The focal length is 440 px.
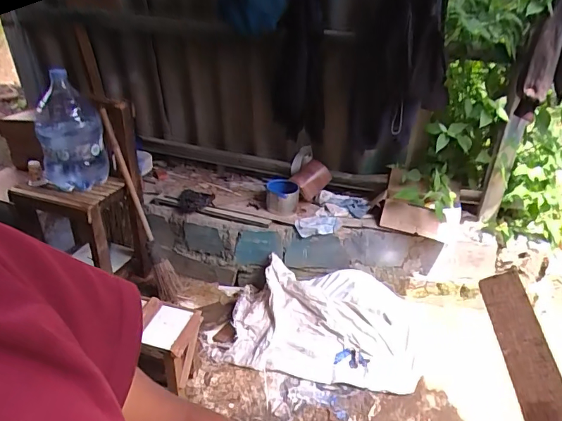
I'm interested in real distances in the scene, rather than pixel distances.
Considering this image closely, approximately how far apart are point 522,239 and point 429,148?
0.554 meters

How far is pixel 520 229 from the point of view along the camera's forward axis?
196.0cm

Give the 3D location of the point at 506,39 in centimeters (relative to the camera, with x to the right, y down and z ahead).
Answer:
(81.2, -61.6, 158.9)

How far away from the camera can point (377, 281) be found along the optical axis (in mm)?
1944

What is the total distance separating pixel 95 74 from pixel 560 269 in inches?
103.89

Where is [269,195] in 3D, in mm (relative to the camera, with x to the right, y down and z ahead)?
(-55, -72, 2090)

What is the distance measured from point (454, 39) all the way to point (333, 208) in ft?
2.758

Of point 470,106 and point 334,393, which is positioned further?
point 470,106

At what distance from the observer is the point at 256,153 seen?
2282 mm

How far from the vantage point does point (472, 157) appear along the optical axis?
192.7 centimetres

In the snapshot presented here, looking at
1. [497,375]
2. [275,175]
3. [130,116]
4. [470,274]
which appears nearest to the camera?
[497,375]

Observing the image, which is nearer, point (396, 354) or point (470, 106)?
point (396, 354)

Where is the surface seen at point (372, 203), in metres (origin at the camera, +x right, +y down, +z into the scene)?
(0.412, -0.030, 1.987)

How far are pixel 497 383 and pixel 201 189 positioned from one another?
1.506 metres

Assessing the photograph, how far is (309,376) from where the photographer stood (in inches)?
65.85

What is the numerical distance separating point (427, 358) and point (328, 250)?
1.935ft

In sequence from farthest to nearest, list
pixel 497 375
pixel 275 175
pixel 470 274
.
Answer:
pixel 275 175 > pixel 470 274 > pixel 497 375

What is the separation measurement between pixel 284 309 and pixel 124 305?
5.239 ft

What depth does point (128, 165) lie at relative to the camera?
6.101ft

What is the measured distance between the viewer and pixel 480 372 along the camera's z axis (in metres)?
1.623

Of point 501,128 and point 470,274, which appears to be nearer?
point 501,128

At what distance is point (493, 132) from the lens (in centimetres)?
181.2

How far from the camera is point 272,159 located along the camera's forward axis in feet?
7.271
